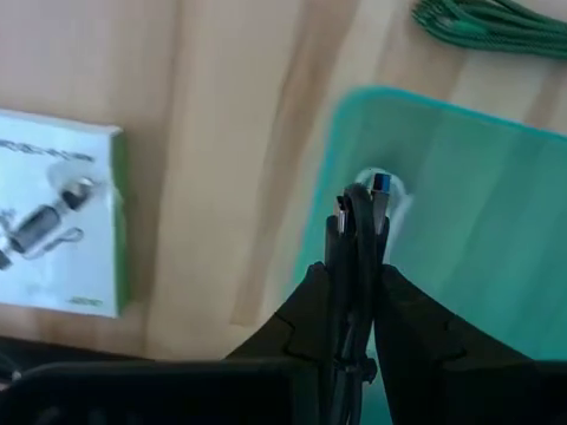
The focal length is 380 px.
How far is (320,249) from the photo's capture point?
23.8cm

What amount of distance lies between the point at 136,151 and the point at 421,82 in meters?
0.158

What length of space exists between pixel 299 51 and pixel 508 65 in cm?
11.0

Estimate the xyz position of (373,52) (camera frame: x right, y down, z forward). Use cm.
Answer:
(4.6, -8.1, 19.1)

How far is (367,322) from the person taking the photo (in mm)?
96

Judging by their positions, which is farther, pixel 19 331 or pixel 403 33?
pixel 19 331

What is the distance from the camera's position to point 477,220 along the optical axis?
8.93 inches

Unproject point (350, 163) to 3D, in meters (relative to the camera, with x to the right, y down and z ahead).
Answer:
(0.038, -0.028, 0.215)

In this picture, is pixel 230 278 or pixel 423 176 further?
pixel 230 278

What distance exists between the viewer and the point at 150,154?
21.7cm

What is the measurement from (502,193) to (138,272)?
0.752 feet

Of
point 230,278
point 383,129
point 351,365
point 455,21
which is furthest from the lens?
point 230,278

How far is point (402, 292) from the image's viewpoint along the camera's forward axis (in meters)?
0.084

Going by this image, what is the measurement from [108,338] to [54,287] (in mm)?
57

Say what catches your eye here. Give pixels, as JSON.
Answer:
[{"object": "thin black cable", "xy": [352, 224]}]

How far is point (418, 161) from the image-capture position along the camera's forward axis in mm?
213

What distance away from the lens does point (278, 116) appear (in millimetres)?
206

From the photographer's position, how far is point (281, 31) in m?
0.189
